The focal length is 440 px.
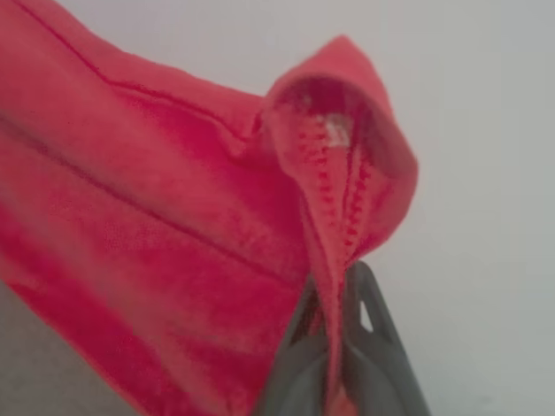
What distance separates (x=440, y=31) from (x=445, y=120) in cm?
5.6

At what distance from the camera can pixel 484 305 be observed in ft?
1.127

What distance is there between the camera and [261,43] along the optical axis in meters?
0.283

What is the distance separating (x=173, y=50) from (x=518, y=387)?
41.0 centimetres

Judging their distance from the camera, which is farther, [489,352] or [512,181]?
[489,352]

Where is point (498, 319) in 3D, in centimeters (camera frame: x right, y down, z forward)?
(18.4, 9.4, 34.7)

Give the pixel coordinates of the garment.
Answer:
(119, 219)

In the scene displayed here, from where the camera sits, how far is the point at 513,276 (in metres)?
0.321

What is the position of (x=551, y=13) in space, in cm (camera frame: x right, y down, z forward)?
(15.2, -10.8, 22.4)

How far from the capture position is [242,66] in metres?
0.296

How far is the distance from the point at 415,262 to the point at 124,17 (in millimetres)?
275

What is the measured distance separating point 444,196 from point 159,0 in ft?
0.763

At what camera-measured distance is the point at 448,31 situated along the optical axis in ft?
0.805

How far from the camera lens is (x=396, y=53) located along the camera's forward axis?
0.261 m

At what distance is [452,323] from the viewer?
1.194 feet

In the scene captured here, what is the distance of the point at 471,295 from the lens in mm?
342
